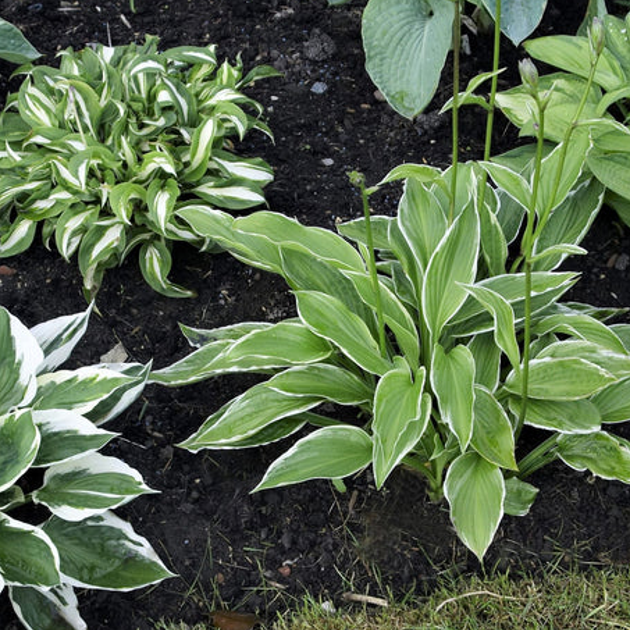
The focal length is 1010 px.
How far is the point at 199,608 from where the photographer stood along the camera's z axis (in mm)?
2310

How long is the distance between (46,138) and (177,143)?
373mm

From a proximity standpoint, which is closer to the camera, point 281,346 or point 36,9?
point 281,346

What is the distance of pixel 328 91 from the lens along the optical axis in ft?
10.5

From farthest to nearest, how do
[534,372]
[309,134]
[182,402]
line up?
[309,134], [182,402], [534,372]

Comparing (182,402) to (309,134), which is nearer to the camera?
(182,402)

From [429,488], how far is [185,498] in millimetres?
591

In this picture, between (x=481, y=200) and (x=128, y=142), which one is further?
(x=128, y=142)

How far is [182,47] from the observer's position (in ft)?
9.79

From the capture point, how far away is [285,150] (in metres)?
3.06

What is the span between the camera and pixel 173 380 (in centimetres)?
247

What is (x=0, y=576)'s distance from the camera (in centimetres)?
213

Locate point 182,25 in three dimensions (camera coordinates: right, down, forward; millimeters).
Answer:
(-446, -976, 3398)

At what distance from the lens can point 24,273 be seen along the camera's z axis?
2.87 m

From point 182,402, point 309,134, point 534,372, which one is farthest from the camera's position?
point 309,134

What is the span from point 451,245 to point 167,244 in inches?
34.8

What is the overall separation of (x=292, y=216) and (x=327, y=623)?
1190 millimetres

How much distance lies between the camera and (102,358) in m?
2.68

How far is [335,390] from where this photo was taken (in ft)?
7.70

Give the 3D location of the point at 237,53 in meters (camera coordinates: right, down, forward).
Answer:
(-0.26, -0.86, 3.31)

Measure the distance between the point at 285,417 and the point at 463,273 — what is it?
1.80 ft

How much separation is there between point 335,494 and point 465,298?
58 centimetres

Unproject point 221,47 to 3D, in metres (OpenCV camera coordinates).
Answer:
(-0.31, -0.88, 3.32)
